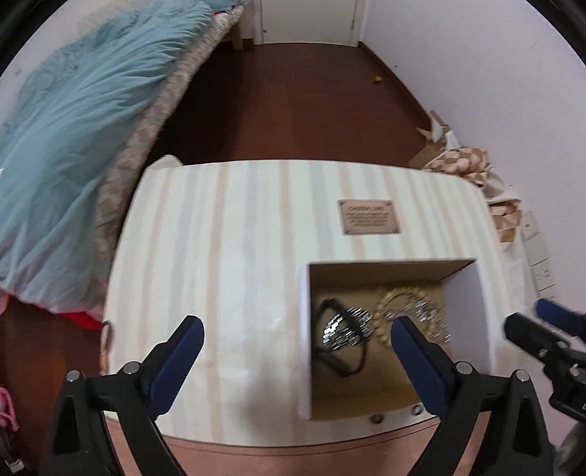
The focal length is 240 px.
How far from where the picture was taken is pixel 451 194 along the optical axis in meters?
0.311

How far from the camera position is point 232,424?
179 millimetres

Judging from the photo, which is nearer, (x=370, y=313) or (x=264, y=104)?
(x=370, y=313)

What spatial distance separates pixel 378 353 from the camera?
213mm

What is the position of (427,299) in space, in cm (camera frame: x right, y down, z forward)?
(15.2, 6.8, 23.3)

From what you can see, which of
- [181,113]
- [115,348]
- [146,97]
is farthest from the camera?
[181,113]

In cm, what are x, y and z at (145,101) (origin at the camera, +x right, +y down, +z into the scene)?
(-29.6, -27.8, 35.4)

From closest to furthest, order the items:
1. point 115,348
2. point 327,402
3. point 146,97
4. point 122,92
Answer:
1. point 327,402
2. point 115,348
3. point 122,92
4. point 146,97

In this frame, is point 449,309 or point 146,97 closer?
point 449,309

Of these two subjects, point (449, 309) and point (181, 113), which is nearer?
point (449, 309)

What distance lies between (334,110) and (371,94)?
1.177 ft

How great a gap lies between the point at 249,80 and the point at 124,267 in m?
1.426

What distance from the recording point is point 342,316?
0.217 m

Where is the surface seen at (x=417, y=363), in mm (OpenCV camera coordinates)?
(51, 50, 77)

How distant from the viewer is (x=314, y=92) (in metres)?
1.179

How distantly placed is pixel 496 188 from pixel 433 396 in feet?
2.809

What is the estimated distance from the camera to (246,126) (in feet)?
3.344

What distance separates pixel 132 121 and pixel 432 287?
0.551 meters

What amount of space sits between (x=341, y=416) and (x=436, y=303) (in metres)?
0.176

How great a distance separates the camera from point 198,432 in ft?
0.561

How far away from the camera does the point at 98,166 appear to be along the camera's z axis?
26.1 centimetres

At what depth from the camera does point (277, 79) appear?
1.248m

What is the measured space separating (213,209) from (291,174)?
11.1 centimetres
